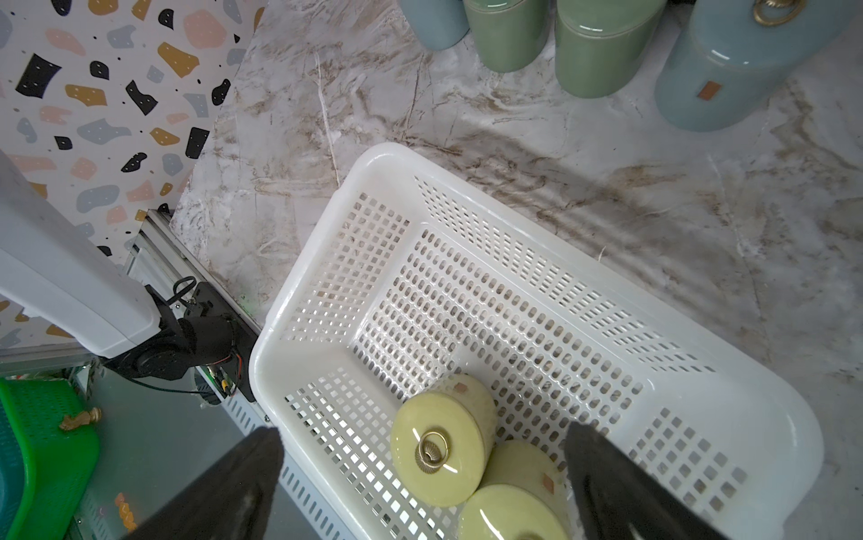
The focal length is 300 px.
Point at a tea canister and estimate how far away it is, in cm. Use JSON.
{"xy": [442, 435], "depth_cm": 22.8}
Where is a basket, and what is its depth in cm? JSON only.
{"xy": [429, 285], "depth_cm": 34.9}
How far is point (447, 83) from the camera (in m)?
0.365
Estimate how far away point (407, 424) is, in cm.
24.2
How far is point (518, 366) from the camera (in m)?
0.308
